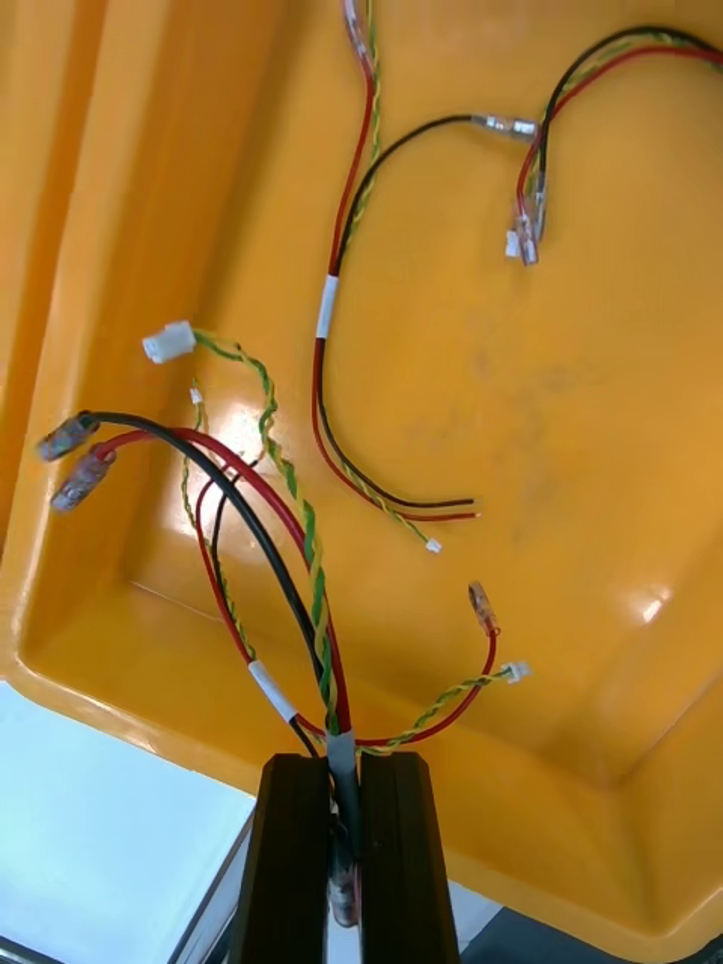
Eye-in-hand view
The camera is 0.228 m above the table.
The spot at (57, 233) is 0.056 m above the table.
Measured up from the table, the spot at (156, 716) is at 0.060 m.
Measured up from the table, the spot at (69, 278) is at 0.062 m.
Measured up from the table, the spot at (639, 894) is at 0.048 m.
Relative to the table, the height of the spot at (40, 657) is 0.057 m.
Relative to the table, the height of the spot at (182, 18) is 0.052 m.
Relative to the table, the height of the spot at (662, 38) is 0.000 m.
